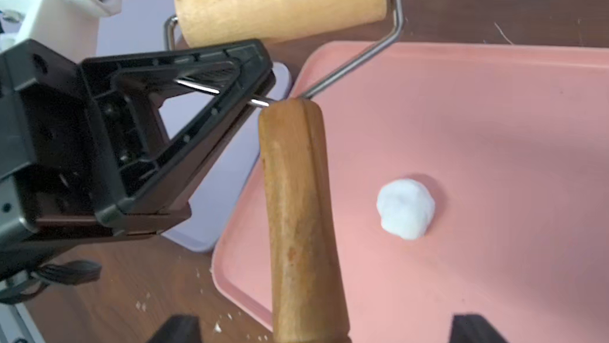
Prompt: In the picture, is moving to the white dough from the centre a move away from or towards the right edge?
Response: Towards

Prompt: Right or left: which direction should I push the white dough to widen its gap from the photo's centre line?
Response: Right

